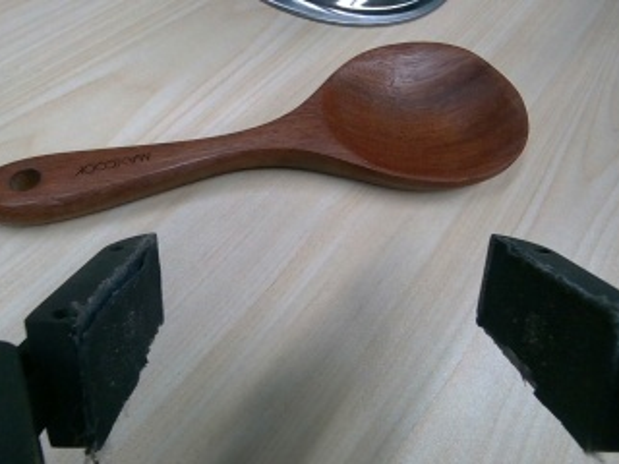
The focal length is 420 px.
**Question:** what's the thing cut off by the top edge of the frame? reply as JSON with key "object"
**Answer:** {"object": "round shiny metal item, only its rim area visible"}

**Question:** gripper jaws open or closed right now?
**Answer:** open

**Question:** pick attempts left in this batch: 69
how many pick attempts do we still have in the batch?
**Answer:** There are 69 pick attempts left in this batch.

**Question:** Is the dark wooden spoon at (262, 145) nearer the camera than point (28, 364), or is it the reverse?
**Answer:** Point (28, 364)

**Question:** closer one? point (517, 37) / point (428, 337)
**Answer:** Point (428, 337)

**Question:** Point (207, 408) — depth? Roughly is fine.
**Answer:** 12 centimeters

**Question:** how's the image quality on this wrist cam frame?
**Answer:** a bit soft and grainy

